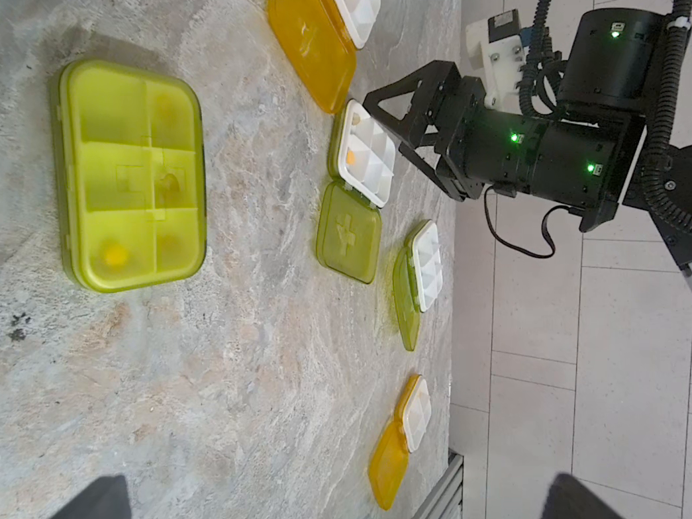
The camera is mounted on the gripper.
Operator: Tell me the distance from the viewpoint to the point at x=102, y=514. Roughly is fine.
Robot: About 8 cm.
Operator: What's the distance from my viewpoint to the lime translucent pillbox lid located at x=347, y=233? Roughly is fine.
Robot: Looks like 38 cm.
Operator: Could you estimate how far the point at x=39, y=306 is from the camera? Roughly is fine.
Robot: It's 18 cm away.
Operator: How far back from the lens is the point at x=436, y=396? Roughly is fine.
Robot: 62 cm, roughly.
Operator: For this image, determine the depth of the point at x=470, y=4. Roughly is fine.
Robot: 65 cm.
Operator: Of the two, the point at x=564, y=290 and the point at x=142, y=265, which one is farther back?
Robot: The point at x=564, y=290, it's more distant.
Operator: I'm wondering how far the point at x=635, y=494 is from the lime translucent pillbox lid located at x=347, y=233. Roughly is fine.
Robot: ~56 cm
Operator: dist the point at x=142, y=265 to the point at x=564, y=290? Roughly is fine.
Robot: 60 cm
